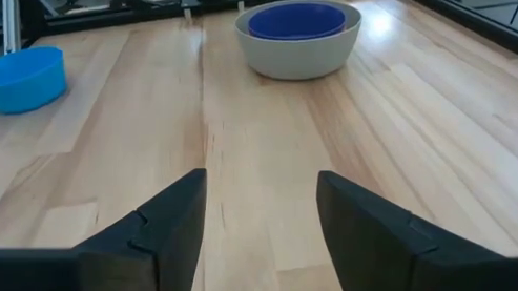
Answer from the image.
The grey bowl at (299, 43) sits 309 millimetres from the gripper's fingertips.
